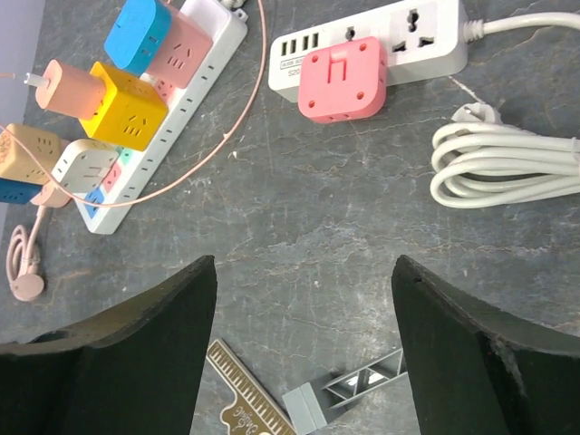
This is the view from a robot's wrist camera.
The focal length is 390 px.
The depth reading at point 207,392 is three hundred eighty-three millimetres.
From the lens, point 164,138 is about four hundred thirty-eight millimetres away.
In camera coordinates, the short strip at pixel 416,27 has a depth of two hundred seventy-one millimetres.
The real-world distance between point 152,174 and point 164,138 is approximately fifty-one millimetres.
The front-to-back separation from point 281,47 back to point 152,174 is one hundred twenty-six millimetres.
